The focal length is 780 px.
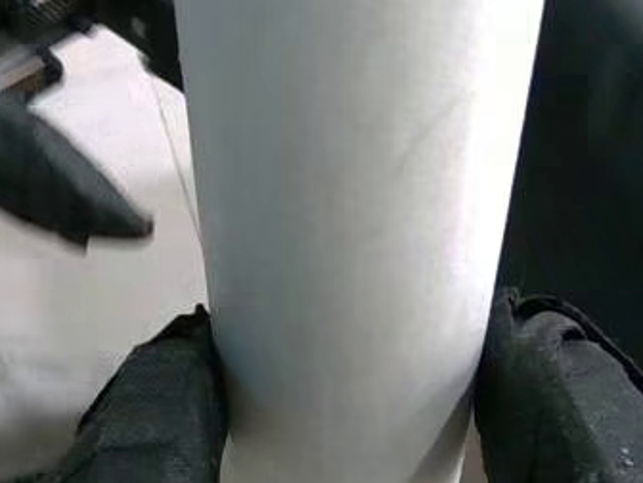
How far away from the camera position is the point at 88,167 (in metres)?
0.167

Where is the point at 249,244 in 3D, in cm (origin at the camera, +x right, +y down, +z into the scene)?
(-0.7, 0.0, 7.7)

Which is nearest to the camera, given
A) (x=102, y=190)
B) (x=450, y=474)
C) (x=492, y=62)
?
(x=492, y=62)

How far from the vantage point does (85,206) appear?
164 mm

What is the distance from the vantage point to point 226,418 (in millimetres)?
95

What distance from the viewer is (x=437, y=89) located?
2.68 inches

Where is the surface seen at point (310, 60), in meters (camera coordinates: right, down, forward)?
(-0.001, -0.015, 0.066)

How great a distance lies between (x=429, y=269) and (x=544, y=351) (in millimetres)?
17

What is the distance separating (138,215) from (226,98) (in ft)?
0.363

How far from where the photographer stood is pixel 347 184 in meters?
0.071

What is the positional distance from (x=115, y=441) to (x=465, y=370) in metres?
0.039

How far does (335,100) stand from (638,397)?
0.132ft

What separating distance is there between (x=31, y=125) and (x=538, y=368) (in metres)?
0.124

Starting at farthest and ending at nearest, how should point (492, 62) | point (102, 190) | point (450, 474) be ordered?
point (102, 190), point (450, 474), point (492, 62)

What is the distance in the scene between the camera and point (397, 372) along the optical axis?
82mm

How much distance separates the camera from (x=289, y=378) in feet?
0.273

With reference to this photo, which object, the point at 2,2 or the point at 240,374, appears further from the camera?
the point at 2,2

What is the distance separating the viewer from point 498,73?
71 millimetres

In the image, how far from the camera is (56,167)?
0.163 meters

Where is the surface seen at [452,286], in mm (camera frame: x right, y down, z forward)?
(13, 5, 79)

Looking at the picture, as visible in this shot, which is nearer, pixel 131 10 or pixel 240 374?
pixel 240 374

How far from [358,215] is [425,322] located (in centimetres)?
1.5
